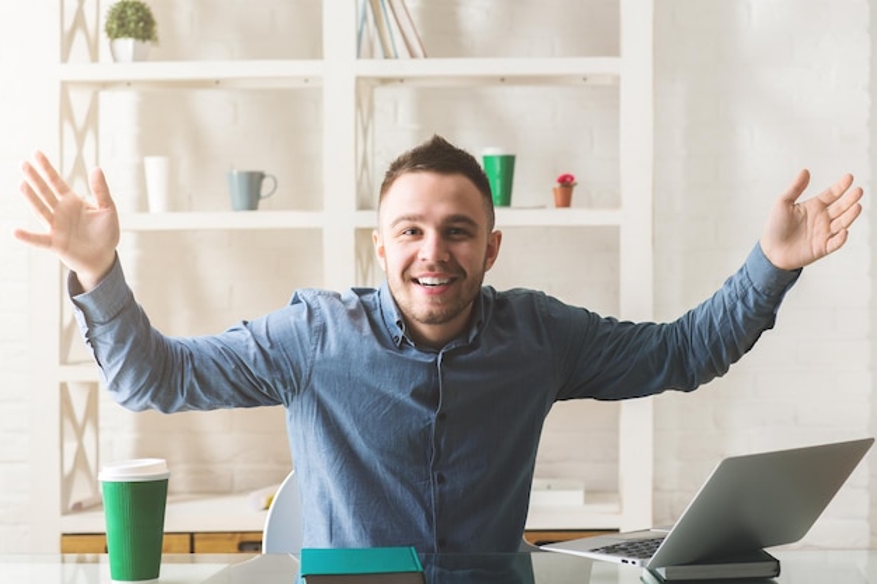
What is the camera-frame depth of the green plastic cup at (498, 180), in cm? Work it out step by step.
Edges: (498, 148), (498, 207)
Actual span across the line of sight: about 14.7 cm
Span in pixels = 207 - 148 = 59 px
Focal length: about 1160 px
Distance from the camera = focal length * actual span / span in pixels = 1160 * 14.7 / 59 = 289.0 cm
